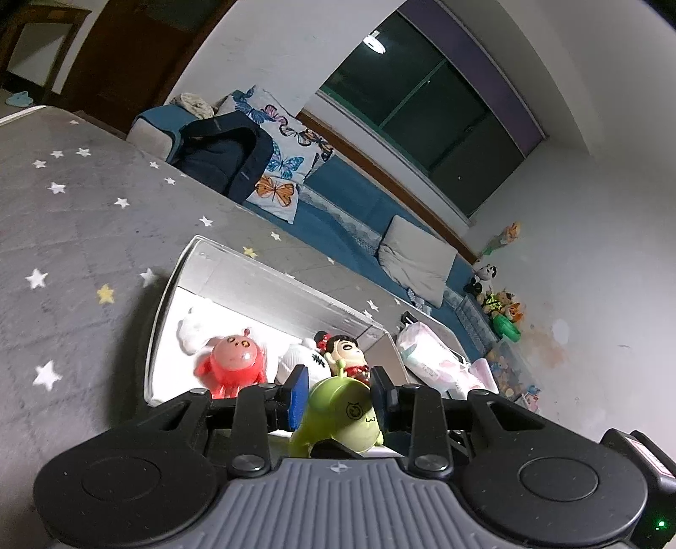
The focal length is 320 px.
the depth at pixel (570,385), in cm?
163.5 cm or so.
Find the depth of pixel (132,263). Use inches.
I'd estimate 11.2 in.
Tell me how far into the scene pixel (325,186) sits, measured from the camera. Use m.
Looks like 1.830 m.
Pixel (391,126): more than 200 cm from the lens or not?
Yep
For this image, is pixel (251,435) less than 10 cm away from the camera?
Yep
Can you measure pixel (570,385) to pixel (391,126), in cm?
The distance is about 247.8 cm.
